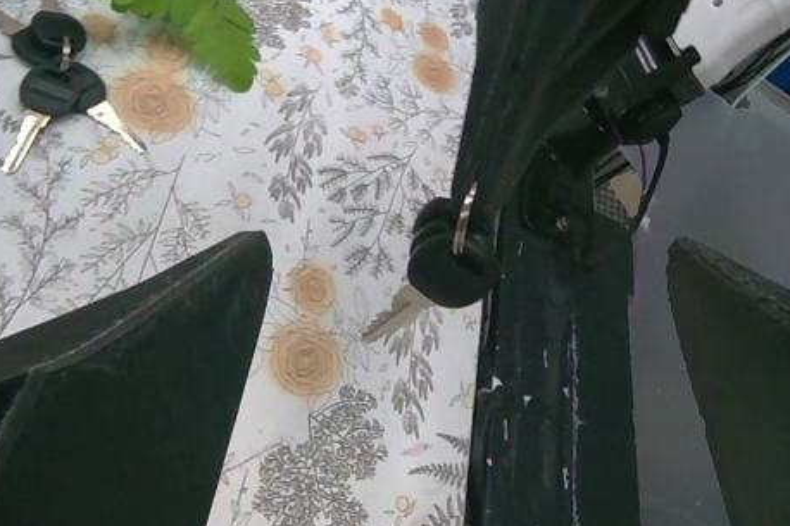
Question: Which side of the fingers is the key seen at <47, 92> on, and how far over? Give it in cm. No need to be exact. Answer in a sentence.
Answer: Measured left/right from the fingertips, the key seen at <47, 92> sits 22 cm to the left.

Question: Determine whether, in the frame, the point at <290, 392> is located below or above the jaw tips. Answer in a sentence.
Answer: In the frame, the point at <290, 392> is below the jaw tips.

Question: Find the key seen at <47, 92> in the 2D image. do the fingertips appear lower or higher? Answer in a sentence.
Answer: The fingertips are lower in the 2D image.

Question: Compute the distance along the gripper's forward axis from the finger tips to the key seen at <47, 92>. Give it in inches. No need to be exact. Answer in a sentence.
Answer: To be level with the key seen at <47, 92>, the gripper must still advance 7 in.

